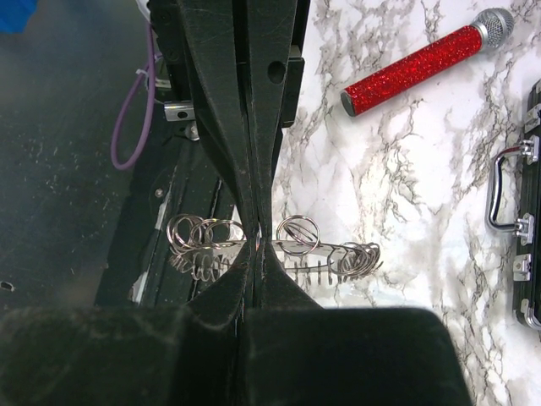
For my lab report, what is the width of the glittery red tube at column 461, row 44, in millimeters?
35 mm
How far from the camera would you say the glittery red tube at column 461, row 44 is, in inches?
16.3 in
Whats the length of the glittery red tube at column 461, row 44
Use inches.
7.5 in
